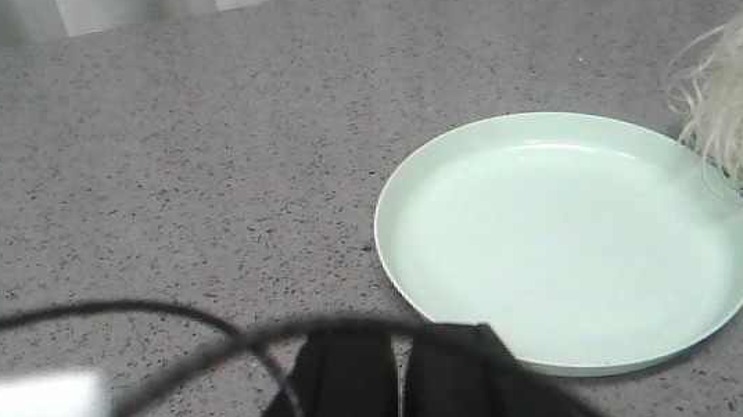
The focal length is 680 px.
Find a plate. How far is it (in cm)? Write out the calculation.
Position in the image: (575, 232)
Edge pixels: (404, 161), (732, 314)
Size in the image = √((732 − 404)² + (314 − 161)²) = 362 px
Physical size ≈ 18.0 cm
Depth = focal length × physical size ÷ size in the image = 680 × 18.0 ÷ 362 = 33.8 cm
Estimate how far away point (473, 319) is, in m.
0.312
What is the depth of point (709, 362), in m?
0.290
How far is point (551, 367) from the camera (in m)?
0.275
